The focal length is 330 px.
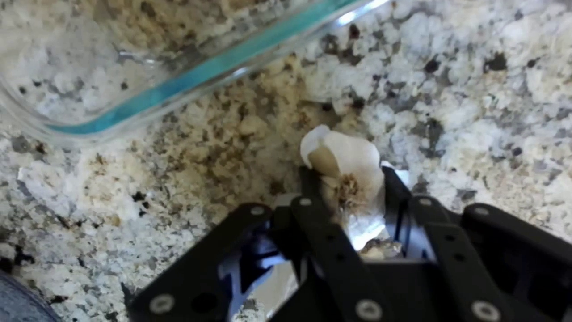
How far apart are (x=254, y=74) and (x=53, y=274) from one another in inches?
7.34

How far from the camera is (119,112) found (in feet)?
0.564

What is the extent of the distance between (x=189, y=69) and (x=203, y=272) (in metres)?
0.108

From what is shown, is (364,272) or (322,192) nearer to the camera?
(364,272)

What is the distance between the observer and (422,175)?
17.1 centimetres

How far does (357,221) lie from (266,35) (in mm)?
96

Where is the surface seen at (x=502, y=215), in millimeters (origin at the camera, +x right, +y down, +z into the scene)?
(77, 19, 118)

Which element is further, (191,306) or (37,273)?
(37,273)

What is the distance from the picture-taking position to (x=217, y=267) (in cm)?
9.1

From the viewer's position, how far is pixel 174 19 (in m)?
0.154

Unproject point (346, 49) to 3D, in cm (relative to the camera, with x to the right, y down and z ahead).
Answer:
(2.7, -5.3, 15.4)

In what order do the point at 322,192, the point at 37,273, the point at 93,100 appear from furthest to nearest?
the point at 37,273 > the point at 93,100 > the point at 322,192

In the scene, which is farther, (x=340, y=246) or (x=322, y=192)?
(x=322, y=192)

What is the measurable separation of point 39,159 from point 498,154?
247 millimetres

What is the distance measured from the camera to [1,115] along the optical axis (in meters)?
0.179

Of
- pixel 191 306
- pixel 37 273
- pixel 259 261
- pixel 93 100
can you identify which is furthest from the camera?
pixel 37 273

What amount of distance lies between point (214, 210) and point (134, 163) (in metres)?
0.051

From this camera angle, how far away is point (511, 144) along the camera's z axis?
162 millimetres

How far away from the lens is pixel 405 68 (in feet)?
0.507

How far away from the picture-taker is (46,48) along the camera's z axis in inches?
6.44

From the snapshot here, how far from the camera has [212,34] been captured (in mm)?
155

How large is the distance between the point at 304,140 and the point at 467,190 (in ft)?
0.297

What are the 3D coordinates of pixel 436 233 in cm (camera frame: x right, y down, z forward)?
(4.5, 2.2, 10.0)
